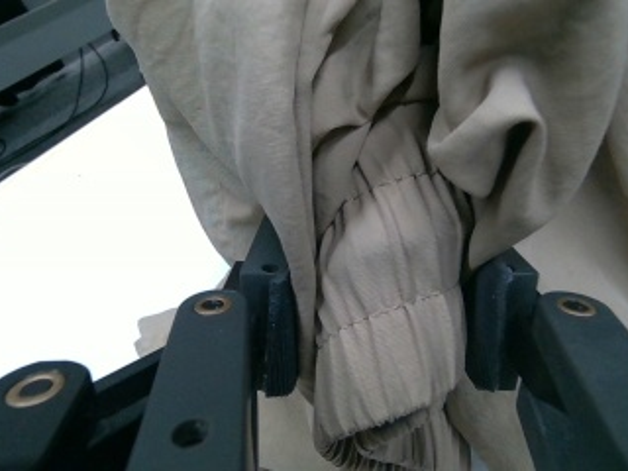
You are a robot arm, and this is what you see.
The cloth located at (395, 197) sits 8.3 cm from the camera.
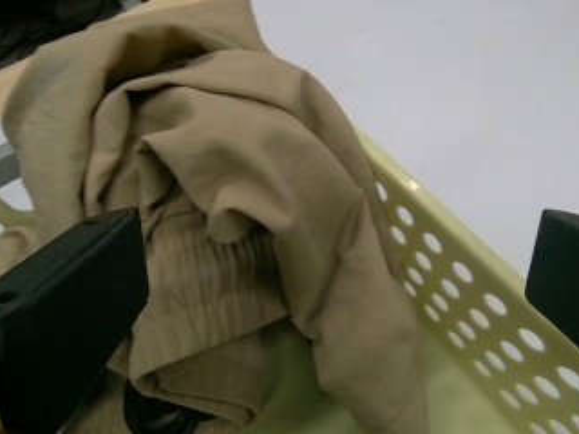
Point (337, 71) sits 29.7 cm from the camera.
